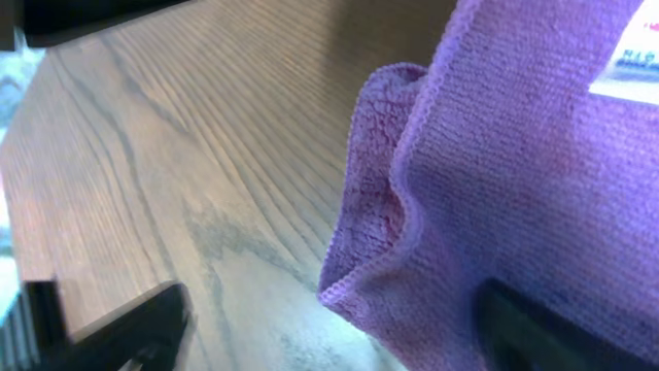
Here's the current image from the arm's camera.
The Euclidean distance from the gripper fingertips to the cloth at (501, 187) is 56 millimetres.
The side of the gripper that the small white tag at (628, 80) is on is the right.
